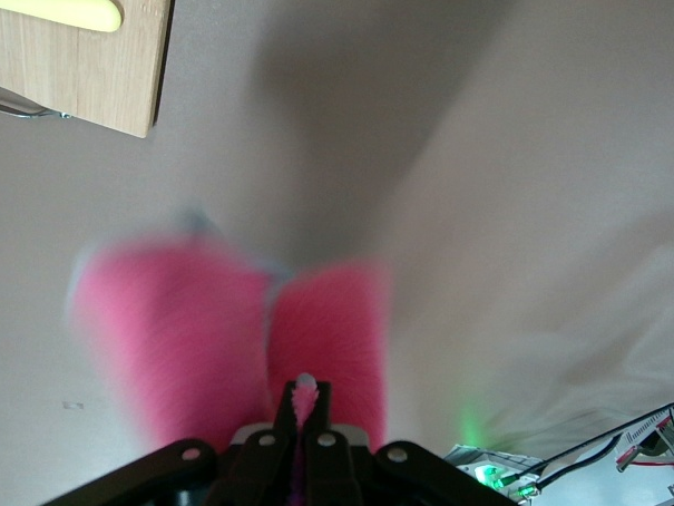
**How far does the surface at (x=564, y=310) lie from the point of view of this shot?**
Approx. 528 millimetres.

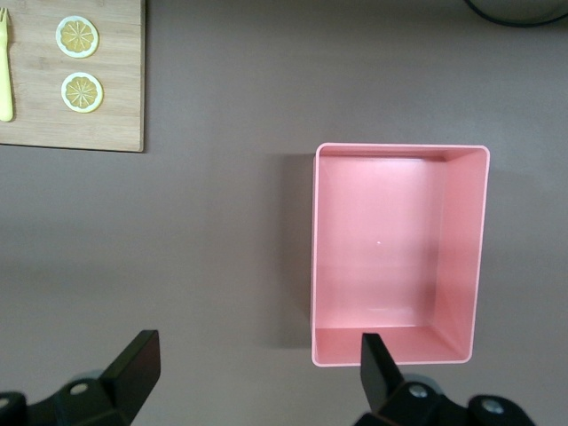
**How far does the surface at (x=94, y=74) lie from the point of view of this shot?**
Approx. 510 millimetres.

